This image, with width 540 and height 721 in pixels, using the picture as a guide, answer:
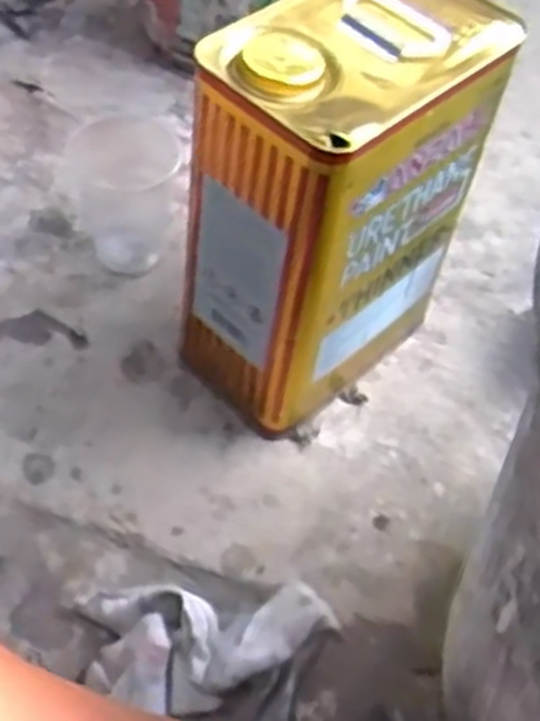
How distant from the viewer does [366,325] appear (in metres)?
0.608

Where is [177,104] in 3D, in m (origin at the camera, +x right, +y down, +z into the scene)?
(-0.079, -0.219, 0.812)

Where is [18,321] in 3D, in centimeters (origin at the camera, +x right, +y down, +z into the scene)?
(-17.6, -2.7, 67.4)

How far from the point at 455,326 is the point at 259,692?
0.304 meters

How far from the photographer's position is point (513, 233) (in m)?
0.757

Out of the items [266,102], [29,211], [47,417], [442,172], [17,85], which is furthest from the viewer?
[17,85]

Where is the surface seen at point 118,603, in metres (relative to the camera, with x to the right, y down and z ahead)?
(-0.085, 0.135, 0.554)

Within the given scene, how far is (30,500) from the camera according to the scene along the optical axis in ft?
1.980

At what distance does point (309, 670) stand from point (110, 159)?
0.426m

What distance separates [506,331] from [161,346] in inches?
9.71

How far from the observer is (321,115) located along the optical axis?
0.458 metres

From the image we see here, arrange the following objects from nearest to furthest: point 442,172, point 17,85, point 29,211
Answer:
point 442,172
point 29,211
point 17,85

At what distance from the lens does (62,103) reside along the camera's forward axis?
80.5cm

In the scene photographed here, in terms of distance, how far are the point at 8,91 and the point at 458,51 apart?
0.468 metres

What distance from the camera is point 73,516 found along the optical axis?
1.967 feet

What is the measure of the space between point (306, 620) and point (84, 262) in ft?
1.052

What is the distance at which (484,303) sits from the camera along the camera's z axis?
713mm

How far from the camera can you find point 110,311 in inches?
27.18

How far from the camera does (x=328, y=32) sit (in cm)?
49.9

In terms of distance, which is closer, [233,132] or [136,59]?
[233,132]

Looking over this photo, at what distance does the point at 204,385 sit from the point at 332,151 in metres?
0.252

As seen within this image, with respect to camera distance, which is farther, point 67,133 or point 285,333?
point 67,133

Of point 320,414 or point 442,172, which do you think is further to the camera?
point 320,414
